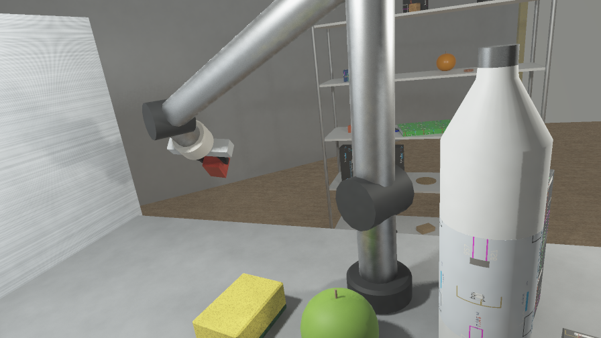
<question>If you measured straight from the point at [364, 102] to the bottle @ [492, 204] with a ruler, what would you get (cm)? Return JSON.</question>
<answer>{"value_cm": 16.1}</answer>
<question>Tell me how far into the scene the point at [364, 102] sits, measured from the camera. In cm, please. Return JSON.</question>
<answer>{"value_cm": 38.7}</answer>
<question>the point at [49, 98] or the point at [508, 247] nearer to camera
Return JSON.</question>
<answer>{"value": "point at [508, 247]"}</answer>
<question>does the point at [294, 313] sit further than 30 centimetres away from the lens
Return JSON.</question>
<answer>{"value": true}</answer>
